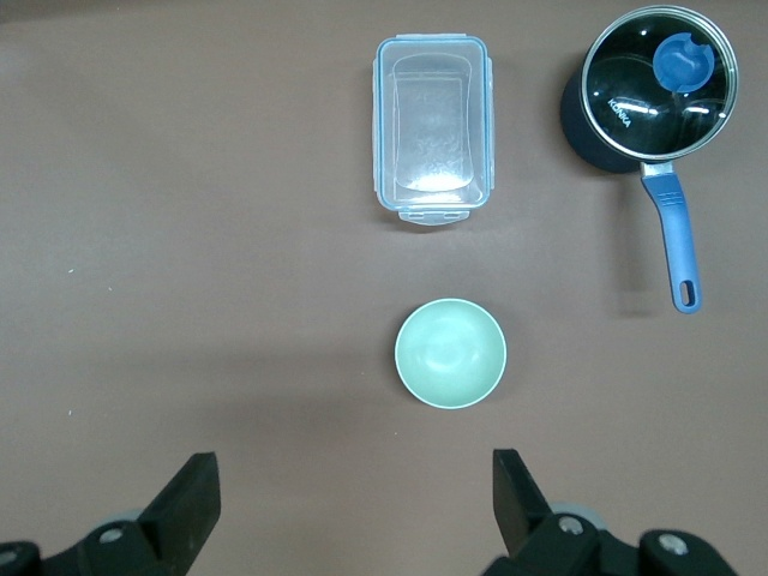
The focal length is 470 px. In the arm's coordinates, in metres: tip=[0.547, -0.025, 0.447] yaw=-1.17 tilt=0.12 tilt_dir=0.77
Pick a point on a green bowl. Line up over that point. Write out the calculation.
Green bowl: pixel (451, 354)
Where the gripper would land: (390, 333)
Offset right in the picture: about 0.079 m
Offset up in the picture: about -0.027 m
Picture right, in the arm's axes = (cos(yaw), sin(yaw)) = (cos(-1.17), sin(-1.17)) = (0.390, -0.921)
Picture up, in the arm's axes = (-sin(yaw), cos(yaw)) = (0.921, 0.390)
Move = offset right * picture right + offset up * picture up = 0.079 * (0.390, -0.921) + (-0.027) * (0.921, 0.390) = (0.006, -0.083) m
Target = tip + move = (0.547, -0.025) + (0.006, -0.083) = (0.553, -0.108) m
Length of the move = sqrt(0.006^2 + (-0.083)^2) = 0.083 m
Already lined up (within 0.02 m)? 0.083 >= 0.02, so no
